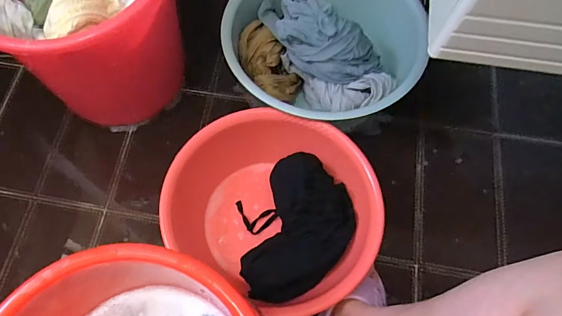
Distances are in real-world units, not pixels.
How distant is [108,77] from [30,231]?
34.0cm

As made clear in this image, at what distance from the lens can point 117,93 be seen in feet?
2.41

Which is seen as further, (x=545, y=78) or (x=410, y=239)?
(x=545, y=78)

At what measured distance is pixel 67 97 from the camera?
699 mm

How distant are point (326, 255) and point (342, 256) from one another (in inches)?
1.06

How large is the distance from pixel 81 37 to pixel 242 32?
346 millimetres

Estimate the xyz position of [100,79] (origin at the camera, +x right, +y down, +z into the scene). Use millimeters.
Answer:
(-329, -141, 691)

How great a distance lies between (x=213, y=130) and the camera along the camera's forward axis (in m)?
0.69

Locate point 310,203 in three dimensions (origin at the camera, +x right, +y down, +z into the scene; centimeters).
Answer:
(5.0, 8.3, 71.1)

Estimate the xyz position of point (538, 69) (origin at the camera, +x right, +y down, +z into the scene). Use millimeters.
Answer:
(591, -202, 993)

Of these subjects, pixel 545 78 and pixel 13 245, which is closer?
pixel 13 245

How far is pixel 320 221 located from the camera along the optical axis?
0.70 m

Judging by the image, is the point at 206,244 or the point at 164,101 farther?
the point at 164,101

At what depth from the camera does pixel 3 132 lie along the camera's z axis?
2.618 feet

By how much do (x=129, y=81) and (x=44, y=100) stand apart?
0.27 m

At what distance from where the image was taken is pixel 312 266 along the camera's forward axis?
671 millimetres

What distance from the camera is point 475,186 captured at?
82.4 centimetres

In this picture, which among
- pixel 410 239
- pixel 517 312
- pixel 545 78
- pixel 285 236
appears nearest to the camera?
pixel 517 312

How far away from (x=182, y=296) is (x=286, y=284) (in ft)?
0.59

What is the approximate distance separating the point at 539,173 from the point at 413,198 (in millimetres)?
316

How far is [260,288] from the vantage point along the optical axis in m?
0.66

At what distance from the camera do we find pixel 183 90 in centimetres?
88.0

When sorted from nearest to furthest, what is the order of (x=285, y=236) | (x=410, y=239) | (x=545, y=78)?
(x=285, y=236) → (x=410, y=239) → (x=545, y=78)
